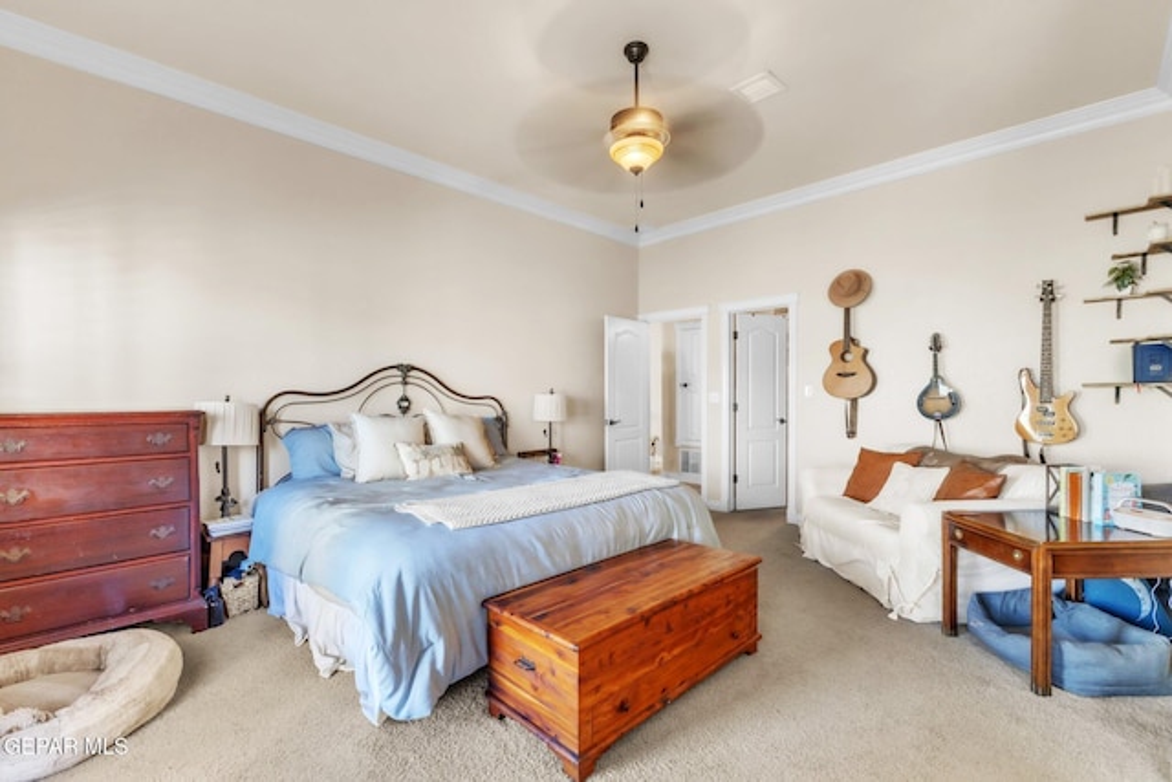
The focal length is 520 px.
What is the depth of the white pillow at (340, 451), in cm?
324.4
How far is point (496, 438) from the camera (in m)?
4.166
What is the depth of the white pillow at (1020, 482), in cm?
303.7
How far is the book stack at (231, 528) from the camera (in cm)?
288.3
